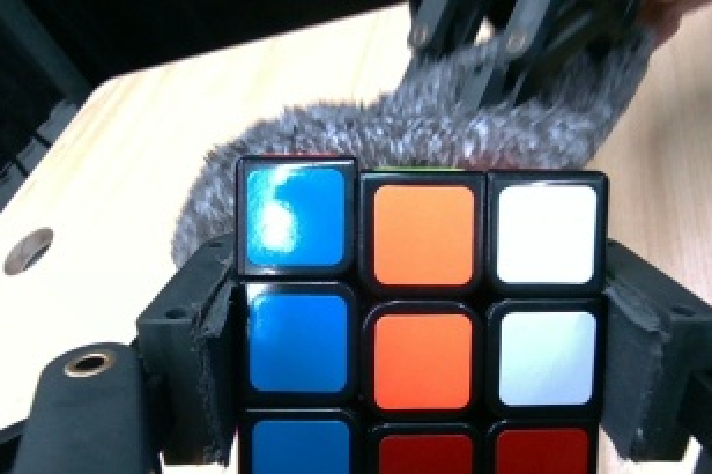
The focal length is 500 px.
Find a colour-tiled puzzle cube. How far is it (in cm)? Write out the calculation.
Pixel: (421, 306)
Opposite edges: (241, 343), (602, 343)
Span in pixels = 602 - 241 = 361 px
Actual span ≈ 5.9 cm
Depth = focal length × actual span / span in pixels = 500 × 5.9 / 361 = 8.2 cm
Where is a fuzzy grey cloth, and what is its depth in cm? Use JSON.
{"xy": [410, 130], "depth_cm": 12.9}
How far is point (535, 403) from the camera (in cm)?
8.3
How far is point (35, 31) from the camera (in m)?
1.237
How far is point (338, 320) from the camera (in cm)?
8.2
